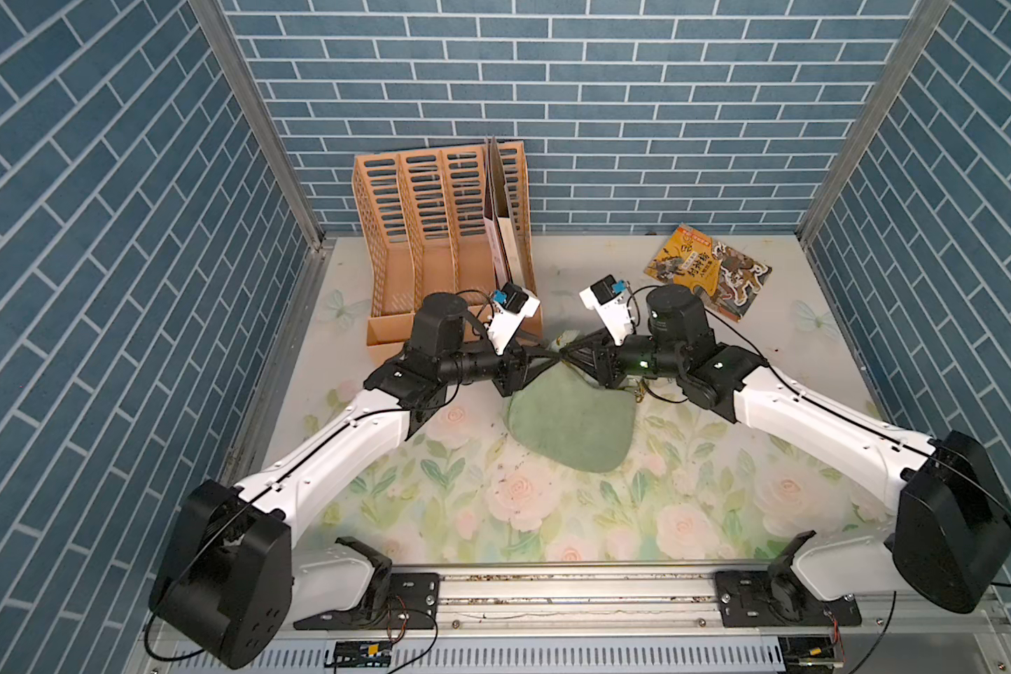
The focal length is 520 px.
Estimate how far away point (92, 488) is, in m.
0.65
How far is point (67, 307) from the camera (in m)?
0.61
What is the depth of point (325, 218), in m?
1.24
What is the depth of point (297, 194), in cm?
114.5
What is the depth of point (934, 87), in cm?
88.1
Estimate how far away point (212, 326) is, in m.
0.89
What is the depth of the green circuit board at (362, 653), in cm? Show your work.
Edge pixels: (332, 653), (393, 653)
Physical size ≈ 8.8 cm
Size in the image = 393 − 332 = 61 px
Distance = focal length × physical size ÷ size in the image = 520 × 8.8 ÷ 61 = 75.0 cm
